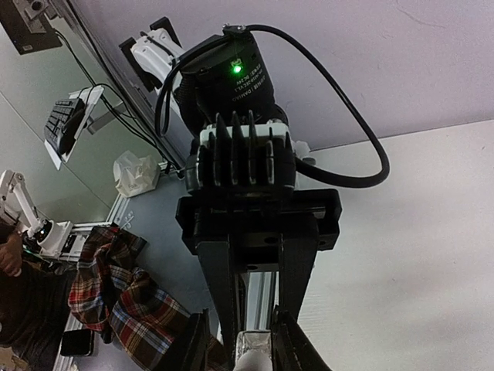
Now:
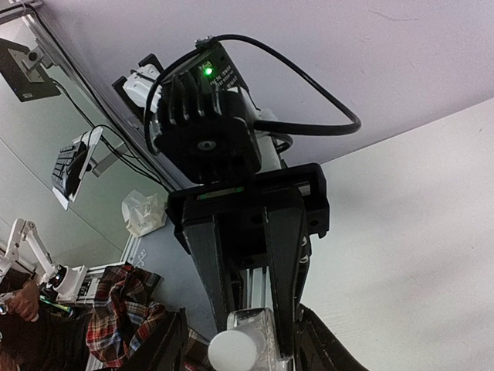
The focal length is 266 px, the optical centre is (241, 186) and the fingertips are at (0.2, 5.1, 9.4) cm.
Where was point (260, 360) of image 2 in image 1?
out of view
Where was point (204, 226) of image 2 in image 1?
[218, 244]
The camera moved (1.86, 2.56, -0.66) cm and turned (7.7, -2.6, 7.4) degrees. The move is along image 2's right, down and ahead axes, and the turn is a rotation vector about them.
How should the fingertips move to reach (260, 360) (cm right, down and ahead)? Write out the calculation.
Match in image 1: out of view, so can't triangulate
Depth by eye: about 8.6 cm
Right of the camera: about 0.7 cm
Down from the camera: about 6.6 cm
From the fingertips = (right, down, depth) - fingertips = (0.7, 6.6, 8.6) - (0.2, 5.1, 9.4) = (0.5, 1.5, -0.8) cm
If I closed now, would that point be between the fingertips? yes
